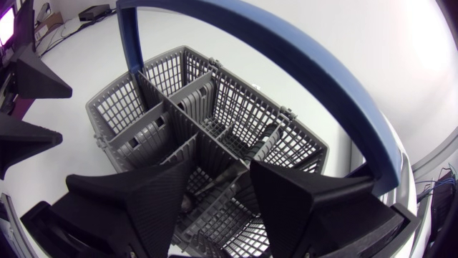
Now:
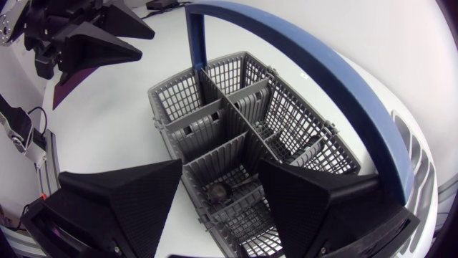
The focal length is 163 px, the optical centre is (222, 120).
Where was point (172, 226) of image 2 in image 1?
out of view
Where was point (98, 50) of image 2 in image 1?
moved
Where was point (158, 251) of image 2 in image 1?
out of view
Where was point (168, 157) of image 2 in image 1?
hidden
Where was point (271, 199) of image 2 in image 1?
on the gripper
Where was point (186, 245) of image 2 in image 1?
out of view
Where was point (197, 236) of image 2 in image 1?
out of view
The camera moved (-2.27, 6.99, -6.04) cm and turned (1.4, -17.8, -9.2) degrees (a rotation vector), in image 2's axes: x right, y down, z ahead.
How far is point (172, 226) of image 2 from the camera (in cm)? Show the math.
In image 1: out of view, so can't triangulate
Estimated depth ≈ 19.5 cm
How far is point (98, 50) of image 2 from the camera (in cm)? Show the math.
In image 1: it moved, so can't triangulate
Estimated depth ≈ 11.6 cm
